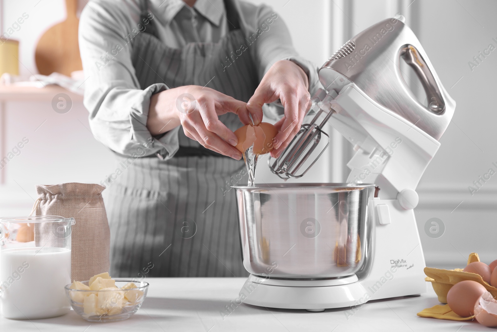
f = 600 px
From this vantage point, how far off is the point at (80, 256)?
a. 69.8 centimeters
b. 48.8 centimeters
c. 100.0 centimeters
d. 143.2 centimeters
c. 100.0 centimeters
What's the distance from my viewpoint to the glass bowl of butter at (106, 298)?
a. 83.3 centimeters
b. 296.2 centimeters
c. 157.1 centimeters
a. 83.3 centimeters
How far does the camera sit from the brown egg at (256, 137)?
a. 95.3 centimeters
b. 26.4 centimeters
c. 50.2 centimeters
a. 95.3 centimeters
Could you check if the stainless steel mixing bowl at (304, 229) is closer to the camera than 200 centimeters?
a. Yes
b. No
a. Yes
What's the depth to the white stand mixer at (375, 161)?
a. 23.8 centimeters
b. 48.7 centimeters
c. 11.7 centimeters
d. 99.4 centimeters
d. 99.4 centimeters
